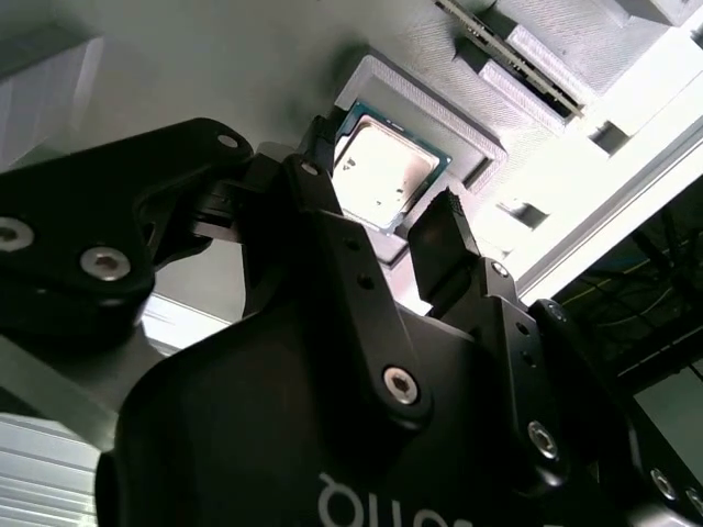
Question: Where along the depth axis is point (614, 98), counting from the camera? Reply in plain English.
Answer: Point (614, 98) appears at a camera distance of 15.0 cm.

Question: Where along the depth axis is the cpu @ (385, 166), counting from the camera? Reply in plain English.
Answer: The cpu @ (385, 166) appears at a camera distance of 14.2 cm.

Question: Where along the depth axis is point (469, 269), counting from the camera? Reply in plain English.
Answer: Point (469, 269) appears at a camera distance of 12.9 cm.

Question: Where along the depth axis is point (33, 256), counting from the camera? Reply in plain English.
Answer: Point (33, 256) appears at a camera distance of 6.0 cm.

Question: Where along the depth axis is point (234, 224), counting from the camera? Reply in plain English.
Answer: Point (234, 224) appears at a camera distance of 11.3 cm.

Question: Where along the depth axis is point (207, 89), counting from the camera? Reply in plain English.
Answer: Point (207, 89) appears at a camera distance of 14.0 cm.

